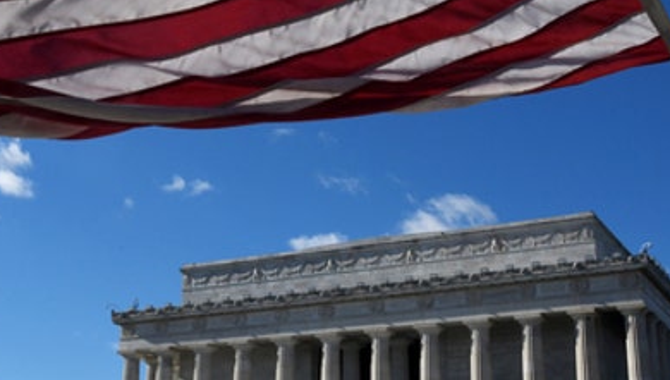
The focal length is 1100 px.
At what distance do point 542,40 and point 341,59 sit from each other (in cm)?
196

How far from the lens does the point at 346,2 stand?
10.5 metres

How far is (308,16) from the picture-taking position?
10.7m

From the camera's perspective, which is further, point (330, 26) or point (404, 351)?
point (404, 351)

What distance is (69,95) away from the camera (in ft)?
36.5

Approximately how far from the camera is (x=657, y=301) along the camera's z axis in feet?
213

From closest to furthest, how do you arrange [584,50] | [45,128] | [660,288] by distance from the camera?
[584,50] < [45,128] < [660,288]

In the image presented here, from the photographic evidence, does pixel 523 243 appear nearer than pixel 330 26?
No

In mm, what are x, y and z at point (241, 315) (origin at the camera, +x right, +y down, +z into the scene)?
(-6237, 8349, 72896)

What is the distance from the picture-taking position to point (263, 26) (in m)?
10.8

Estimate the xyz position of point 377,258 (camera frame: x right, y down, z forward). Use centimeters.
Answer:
(278, 455, 7281)

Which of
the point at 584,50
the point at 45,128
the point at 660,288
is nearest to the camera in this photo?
the point at 584,50

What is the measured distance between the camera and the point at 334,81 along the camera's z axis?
11.1m

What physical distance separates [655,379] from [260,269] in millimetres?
28231

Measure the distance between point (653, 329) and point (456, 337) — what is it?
11.7 meters

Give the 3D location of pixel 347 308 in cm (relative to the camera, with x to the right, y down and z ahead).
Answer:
(80, 741, 6868)

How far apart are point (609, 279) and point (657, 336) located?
6.39 metres

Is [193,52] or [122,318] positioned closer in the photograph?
[193,52]

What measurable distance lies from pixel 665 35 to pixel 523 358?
56816 millimetres

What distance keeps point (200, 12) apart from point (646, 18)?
4.24m

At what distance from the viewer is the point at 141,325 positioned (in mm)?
76107

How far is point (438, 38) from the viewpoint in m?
10.5

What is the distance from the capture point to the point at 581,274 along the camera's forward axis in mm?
61960
